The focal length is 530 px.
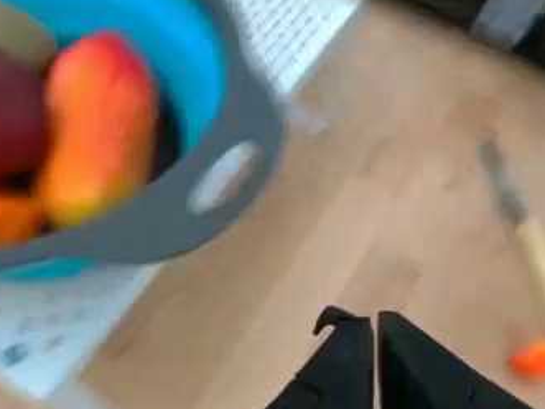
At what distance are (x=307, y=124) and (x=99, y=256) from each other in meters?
0.35

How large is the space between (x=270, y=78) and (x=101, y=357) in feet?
0.72

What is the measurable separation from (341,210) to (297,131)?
0.09 m

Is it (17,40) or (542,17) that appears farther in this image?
(542,17)

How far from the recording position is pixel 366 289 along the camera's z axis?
41.2cm

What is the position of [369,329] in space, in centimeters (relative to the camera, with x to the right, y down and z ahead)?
(1.7, 2.2, 9.3)

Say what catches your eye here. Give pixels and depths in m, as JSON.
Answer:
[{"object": "long red-orange-yellow toy fruit", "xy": [99, 119], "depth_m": 0.238}]

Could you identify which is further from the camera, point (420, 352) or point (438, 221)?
point (438, 221)

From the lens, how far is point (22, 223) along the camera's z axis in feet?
0.72

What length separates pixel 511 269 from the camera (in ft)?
1.40

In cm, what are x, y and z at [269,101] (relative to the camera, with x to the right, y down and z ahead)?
(-0.1, -4.0, 21.4)

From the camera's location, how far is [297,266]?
421 millimetres

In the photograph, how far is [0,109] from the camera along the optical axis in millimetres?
209

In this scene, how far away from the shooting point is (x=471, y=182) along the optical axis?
47.6 cm

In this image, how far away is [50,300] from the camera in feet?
0.82

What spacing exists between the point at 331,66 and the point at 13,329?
40.0 centimetres

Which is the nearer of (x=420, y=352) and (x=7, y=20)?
(x=420, y=352)

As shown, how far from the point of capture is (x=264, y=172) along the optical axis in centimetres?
19.7
